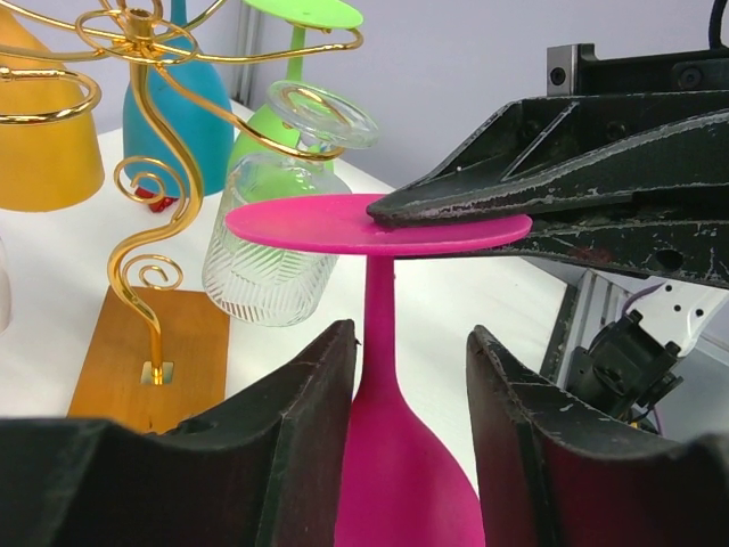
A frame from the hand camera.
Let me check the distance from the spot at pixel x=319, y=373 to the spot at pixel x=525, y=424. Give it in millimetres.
44 mm.
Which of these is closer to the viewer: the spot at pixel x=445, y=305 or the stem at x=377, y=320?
The stem at x=377, y=320.
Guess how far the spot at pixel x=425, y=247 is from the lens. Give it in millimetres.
116 mm.
